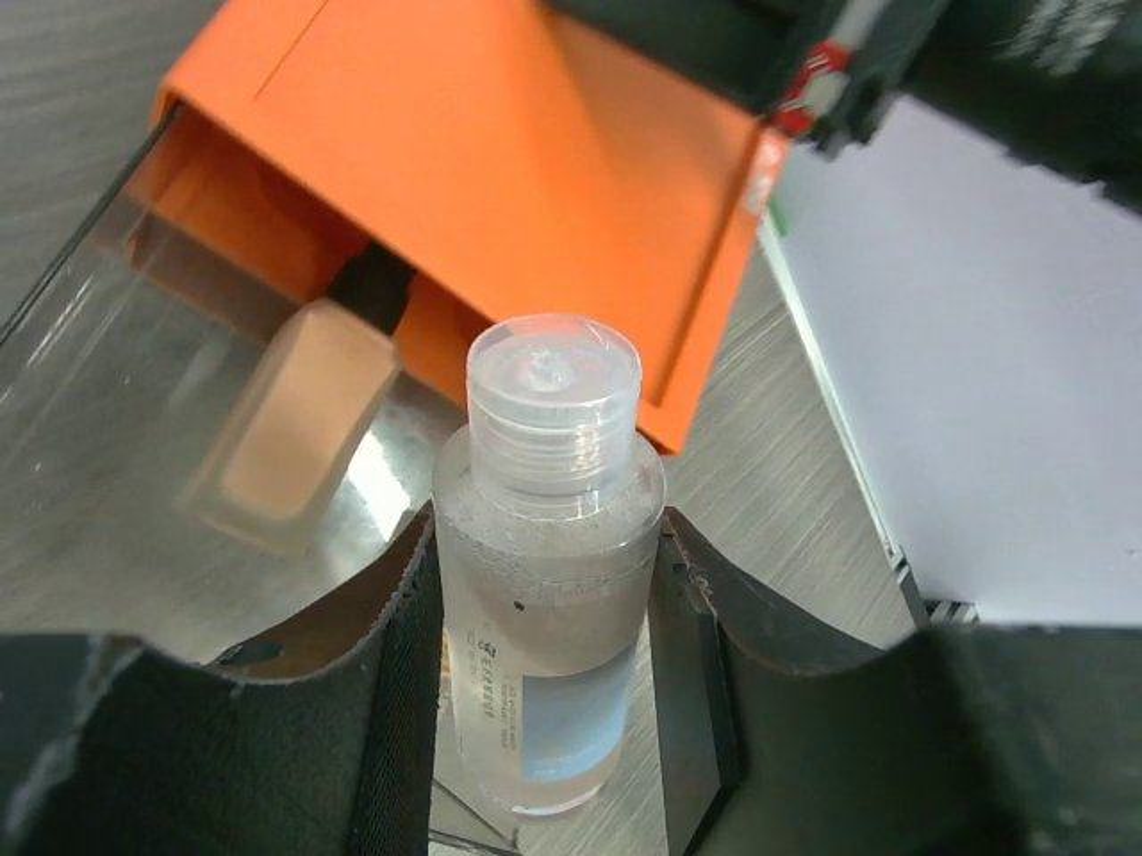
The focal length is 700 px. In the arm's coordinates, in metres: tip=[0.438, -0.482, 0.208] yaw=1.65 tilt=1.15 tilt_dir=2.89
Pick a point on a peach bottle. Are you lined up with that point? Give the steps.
Peach bottle: pixel (297, 428)
Where the gripper would land, going straight down: (557, 517)
Error right in the picture ≈ -0.035 m
Error up in the picture ≈ 0.025 m
Picture right, in the arm's axes = (cos(yaw), sin(yaw)) = (cos(1.65), sin(1.65)) = (-0.079, 0.997)
Picture up, in the arm's axes = (-sin(yaw), cos(yaw)) = (-0.997, -0.079)
Move = error right × picture right + error up × picture up = -0.035 × (-0.079, 0.997) + 0.025 × (-0.997, -0.079) = (-0.022, -0.037) m
Goal = tip + move = (0.438, -0.482) + (-0.022, -0.037) = (0.416, -0.519) m
Length of the move = √((-0.022)² + (-0.037)²) = 0.043 m
Lined up (within 0.02 m)? 0.043 ≥ 0.02, so no
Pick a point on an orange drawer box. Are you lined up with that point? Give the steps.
Orange drawer box: pixel (518, 161)
Where the gripper would land, going straight down: (557, 517)
Error right in the picture ≈ 0.008 m, after correcting for the viewing angle (in raw pixels, the point is left of the landing spot)
Error up in the picture ≈ 0.100 m
Picture right, in the arm's axes = (cos(yaw), sin(yaw)) = (cos(1.65), sin(1.65)) = (-0.079, 0.997)
Picture up, in the arm's axes = (-sin(yaw), cos(yaw)) = (-0.997, -0.079)
Move = error right × picture right + error up × picture up = 0.008 × (-0.079, 0.997) + 0.100 × (-0.997, -0.079) = (-0.100, 0.000) m
Goal = tip + move = (0.438, -0.482) + (-0.100, 0.000) = (0.338, -0.482) m
Length of the move = √((-0.100)² + 0.000²) = 0.100 m
Lined up (within 0.02 m)? 0.100 ≥ 0.02, so no
